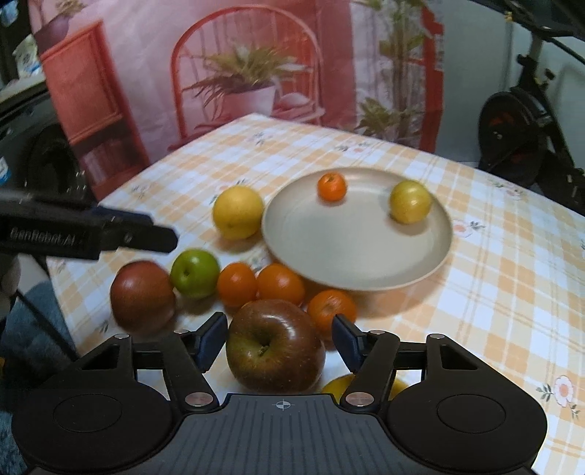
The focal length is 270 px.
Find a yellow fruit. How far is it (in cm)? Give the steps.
Position in the image: (238, 208)
Endpoints: (232, 239), (243, 186)
Apparent size = sqrt((243 - 232)^2 + (239 - 186)^2) = 54 px
True size: about 5.7 cm
Depth = focal length * true size / apparent size = 270 * 5.7 / 54 = 28.5 cm
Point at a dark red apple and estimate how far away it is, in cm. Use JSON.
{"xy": [143, 299], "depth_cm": 19.6}
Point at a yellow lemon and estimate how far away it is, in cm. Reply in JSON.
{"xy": [336, 386], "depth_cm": 12.6}
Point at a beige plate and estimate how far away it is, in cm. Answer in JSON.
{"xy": [348, 244], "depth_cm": 26.7}
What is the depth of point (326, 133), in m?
0.487
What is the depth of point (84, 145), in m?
0.563
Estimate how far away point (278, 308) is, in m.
0.132
